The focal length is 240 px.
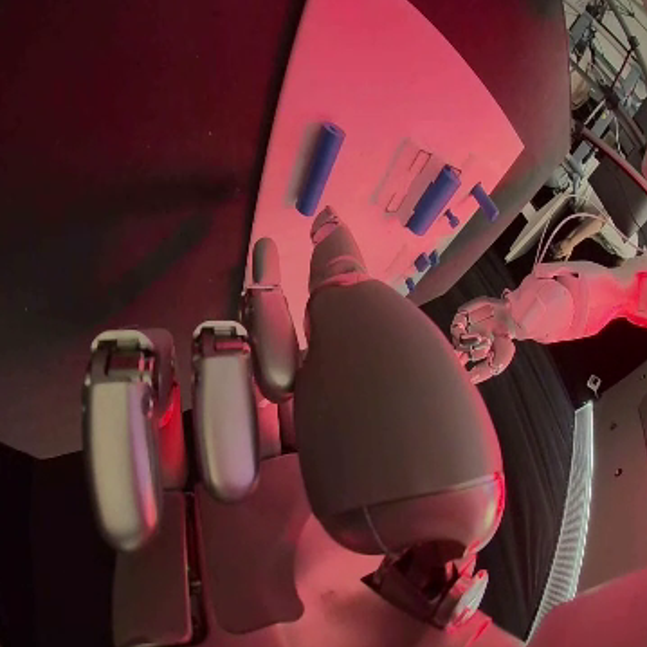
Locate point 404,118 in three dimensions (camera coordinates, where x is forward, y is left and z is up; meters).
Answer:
(0.141, -0.058, 0.115)

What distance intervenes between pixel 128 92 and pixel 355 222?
18.6 centimetres

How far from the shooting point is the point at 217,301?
0.195m

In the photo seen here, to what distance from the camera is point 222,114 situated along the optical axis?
0.304 feet

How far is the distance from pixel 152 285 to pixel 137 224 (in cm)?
4.5

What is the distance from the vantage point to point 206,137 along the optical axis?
0.318ft

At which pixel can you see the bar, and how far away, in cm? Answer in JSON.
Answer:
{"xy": [319, 168], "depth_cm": 12.7}

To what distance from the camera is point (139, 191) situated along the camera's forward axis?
0.095m

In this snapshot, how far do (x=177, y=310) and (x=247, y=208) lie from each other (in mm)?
91

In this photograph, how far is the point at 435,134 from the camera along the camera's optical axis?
0.166 meters

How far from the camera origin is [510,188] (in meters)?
0.367

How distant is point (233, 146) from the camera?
0.109m

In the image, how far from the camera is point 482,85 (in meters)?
0.141

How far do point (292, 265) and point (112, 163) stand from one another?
0.507 ft

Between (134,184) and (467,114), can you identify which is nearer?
(134,184)

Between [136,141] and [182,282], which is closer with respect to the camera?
[136,141]

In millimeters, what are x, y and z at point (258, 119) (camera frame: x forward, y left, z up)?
(104, 33, 83)

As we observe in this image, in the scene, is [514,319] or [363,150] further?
[514,319]
